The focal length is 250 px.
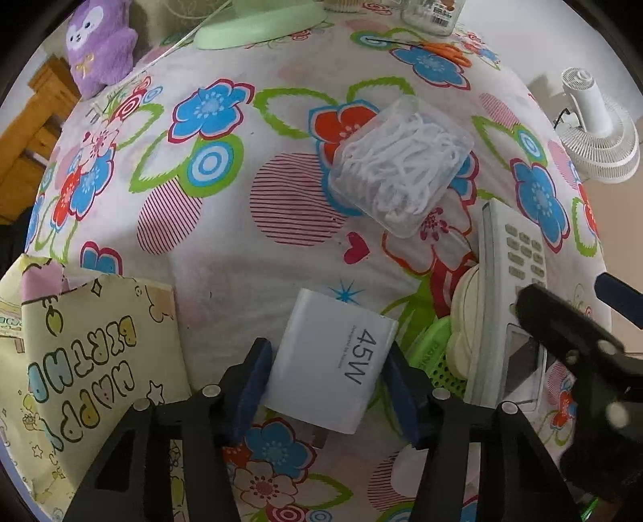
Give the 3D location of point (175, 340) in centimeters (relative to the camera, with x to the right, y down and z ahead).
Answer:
(-8.1, 3.3, 11.4)

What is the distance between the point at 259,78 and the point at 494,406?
273mm

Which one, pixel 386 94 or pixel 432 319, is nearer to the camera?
pixel 432 319

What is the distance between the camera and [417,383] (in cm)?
8.3

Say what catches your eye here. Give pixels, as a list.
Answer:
- yellow birthday-print bag (88, 361)

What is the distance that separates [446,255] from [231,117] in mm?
177

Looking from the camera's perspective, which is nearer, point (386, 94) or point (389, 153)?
point (389, 153)

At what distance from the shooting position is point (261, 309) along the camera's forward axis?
12.6cm

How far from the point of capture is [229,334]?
0.12 metres

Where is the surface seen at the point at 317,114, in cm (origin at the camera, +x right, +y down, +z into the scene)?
(-0.4, -11.7, 14.5)

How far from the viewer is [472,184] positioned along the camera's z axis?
13.9cm

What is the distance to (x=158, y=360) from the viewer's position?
0.09 meters

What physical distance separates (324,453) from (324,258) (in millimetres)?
110

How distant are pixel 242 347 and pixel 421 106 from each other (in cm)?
21.3

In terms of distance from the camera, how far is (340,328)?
102mm

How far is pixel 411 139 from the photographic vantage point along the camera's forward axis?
0.12 metres

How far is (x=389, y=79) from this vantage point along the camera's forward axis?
0.503 ft

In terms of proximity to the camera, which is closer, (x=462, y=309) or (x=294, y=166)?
(x=462, y=309)
